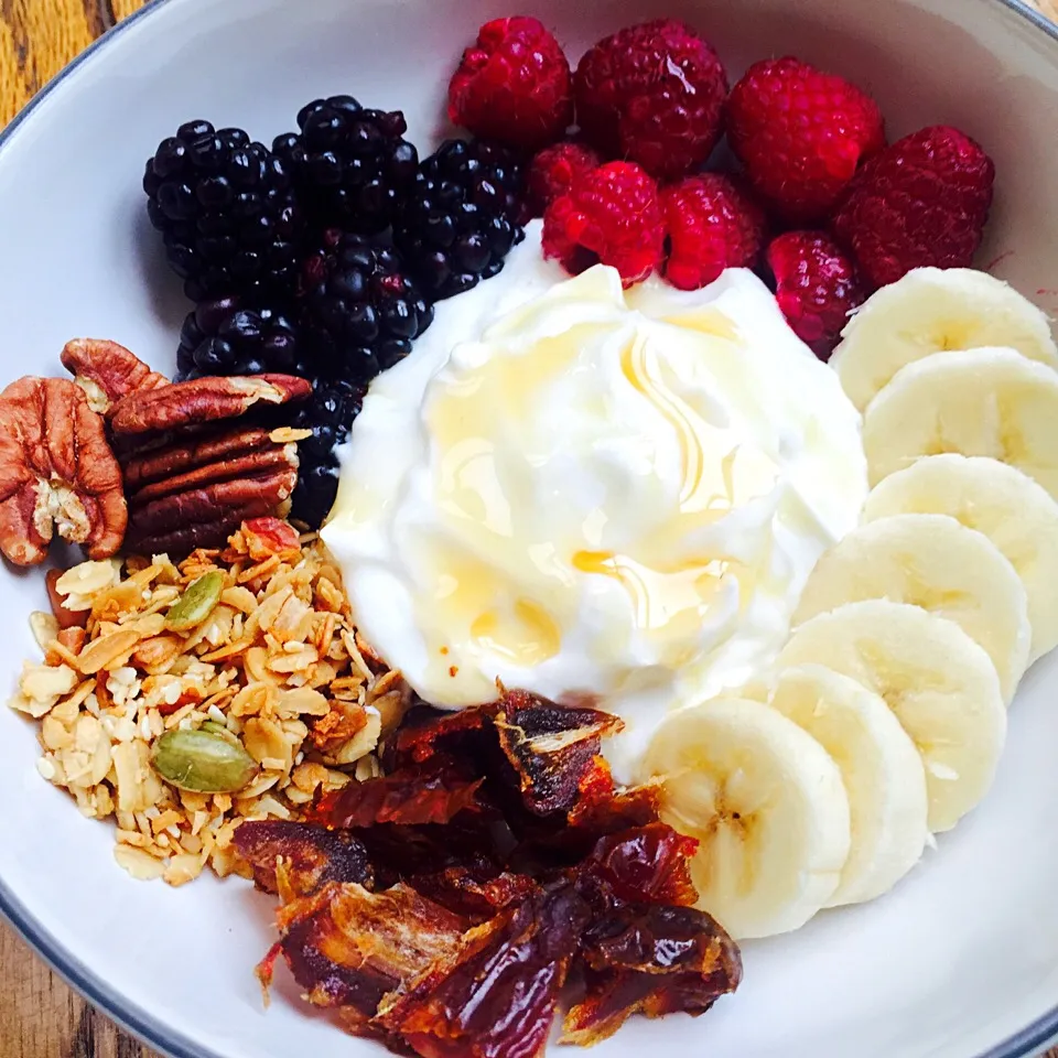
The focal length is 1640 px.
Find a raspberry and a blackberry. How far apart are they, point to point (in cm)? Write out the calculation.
Raspberry: pixel (800, 135), depth ≈ 21.6 cm
Blackberry: pixel (225, 212), depth ≈ 20.8 cm
Difference in the image plane ≈ 7.5 cm
Depth difference = 21.6 − 20.8 = 0.8 cm
Distance = √(difference in the image plane² + depth difference²) = √(7.5² + 0.8²) = 7.5 cm
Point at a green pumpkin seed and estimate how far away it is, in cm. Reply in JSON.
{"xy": [203, 762], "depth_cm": 19.5}
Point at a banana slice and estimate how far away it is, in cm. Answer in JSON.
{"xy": [754, 811], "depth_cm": 19.1}
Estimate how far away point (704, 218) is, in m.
0.220
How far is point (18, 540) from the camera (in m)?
0.202
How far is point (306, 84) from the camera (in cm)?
22.5
